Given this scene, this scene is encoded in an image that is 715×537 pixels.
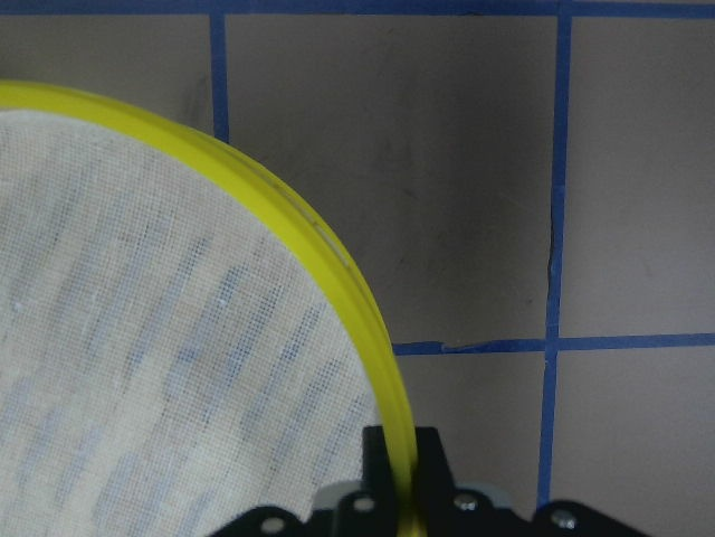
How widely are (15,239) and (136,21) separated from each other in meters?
0.229

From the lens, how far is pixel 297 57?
1.135 ft

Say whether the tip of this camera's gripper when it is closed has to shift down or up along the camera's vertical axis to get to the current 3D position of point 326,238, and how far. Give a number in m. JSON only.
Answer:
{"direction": "up", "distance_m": 0.067}

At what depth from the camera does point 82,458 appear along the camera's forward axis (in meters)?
0.180

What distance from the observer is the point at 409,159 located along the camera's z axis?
14.22 inches

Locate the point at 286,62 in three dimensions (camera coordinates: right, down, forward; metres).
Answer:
(-0.052, -0.136, 0.346)

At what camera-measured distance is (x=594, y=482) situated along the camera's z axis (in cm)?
41.1

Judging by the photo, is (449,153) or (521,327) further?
(521,327)

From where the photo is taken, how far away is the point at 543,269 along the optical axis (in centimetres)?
38.0

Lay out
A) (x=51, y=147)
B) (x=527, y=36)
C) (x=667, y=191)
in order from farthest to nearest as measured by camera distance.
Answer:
(x=667, y=191)
(x=527, y=36)
(x=51, y=147)

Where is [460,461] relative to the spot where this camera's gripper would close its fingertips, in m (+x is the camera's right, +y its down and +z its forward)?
(0.064, 0.092, 0.240)

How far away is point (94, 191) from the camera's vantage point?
0.159 metres

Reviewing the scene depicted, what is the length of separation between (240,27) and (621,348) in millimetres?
359

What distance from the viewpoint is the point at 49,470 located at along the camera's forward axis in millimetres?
179

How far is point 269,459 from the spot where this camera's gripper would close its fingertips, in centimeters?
4.3

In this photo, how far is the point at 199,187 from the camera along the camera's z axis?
0.509 feet

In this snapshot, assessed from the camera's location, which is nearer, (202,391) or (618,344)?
(202,391)

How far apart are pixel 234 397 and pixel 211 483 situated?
31 millimetres

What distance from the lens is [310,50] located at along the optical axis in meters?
0.346

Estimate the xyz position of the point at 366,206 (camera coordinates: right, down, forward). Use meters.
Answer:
(0.002, -0.041, 0.364)

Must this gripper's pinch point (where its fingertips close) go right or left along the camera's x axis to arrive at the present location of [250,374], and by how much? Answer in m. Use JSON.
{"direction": "left", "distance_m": 0.048}

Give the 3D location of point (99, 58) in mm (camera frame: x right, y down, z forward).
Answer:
(-174, -136, 338)

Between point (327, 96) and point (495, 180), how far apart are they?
0.131 meters

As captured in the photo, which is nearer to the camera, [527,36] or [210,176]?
[210,176]

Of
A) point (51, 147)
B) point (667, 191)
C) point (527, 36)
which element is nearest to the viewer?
point (51, 147)

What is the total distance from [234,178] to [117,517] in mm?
134
